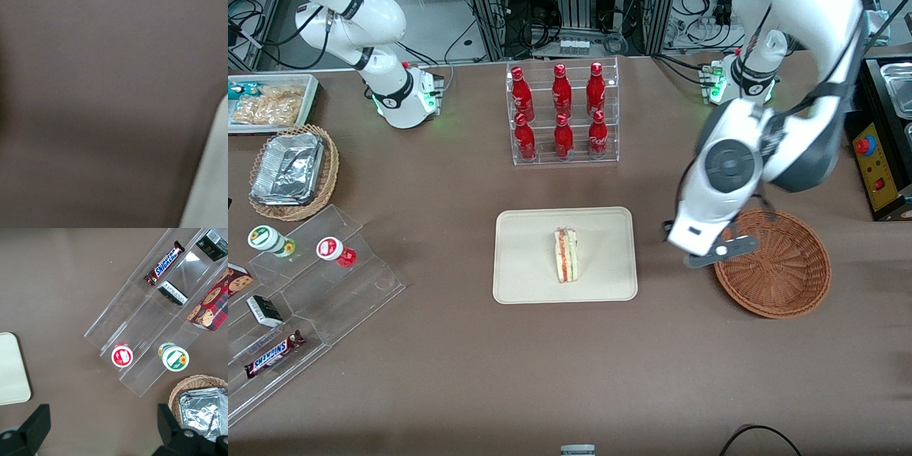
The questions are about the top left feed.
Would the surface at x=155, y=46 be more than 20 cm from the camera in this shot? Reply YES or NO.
YES
